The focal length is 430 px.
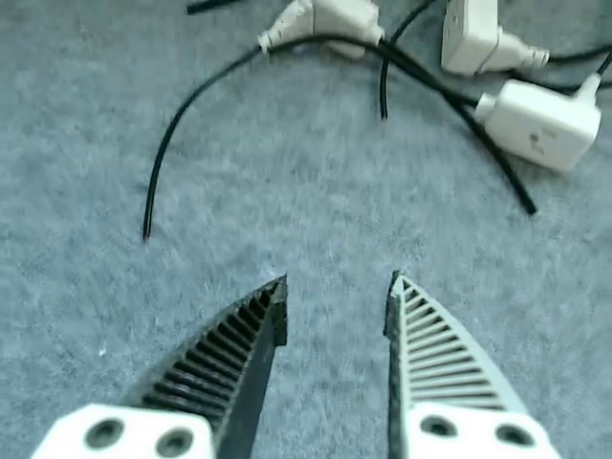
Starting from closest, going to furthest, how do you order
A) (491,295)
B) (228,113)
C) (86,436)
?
(86,436) < (491,295) < (228,113)

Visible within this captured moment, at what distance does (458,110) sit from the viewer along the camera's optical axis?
233 mm

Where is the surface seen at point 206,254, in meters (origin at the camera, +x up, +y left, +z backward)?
(-0.012, 0.049, -0.210)

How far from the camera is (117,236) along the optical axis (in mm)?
214

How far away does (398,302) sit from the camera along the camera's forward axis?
11.8 centimetres

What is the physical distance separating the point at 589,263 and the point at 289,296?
0.145m

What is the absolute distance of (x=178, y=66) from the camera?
0.257 metres

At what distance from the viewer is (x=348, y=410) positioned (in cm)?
18.2

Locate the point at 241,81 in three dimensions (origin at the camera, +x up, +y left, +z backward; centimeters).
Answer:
(8.7, 3.8, -25.2)

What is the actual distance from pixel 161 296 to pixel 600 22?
31.3 cm

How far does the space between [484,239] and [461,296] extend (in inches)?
1.29

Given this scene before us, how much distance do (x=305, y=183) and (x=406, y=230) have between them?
2.26 inches

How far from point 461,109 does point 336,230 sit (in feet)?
0.314

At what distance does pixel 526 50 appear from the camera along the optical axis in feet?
0.803

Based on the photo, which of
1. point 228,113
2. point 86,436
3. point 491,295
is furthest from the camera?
point 228,113

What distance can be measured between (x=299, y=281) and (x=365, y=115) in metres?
0.104

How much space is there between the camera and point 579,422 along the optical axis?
0.590 ft

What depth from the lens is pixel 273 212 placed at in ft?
0.719

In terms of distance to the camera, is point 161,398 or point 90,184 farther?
point 90,184

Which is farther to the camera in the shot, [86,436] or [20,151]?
[20,151]

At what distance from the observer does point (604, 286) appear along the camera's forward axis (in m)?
0.204

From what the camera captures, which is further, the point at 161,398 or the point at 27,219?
the point at 27,219

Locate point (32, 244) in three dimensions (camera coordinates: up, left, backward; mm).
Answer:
(-7, 134, -212)
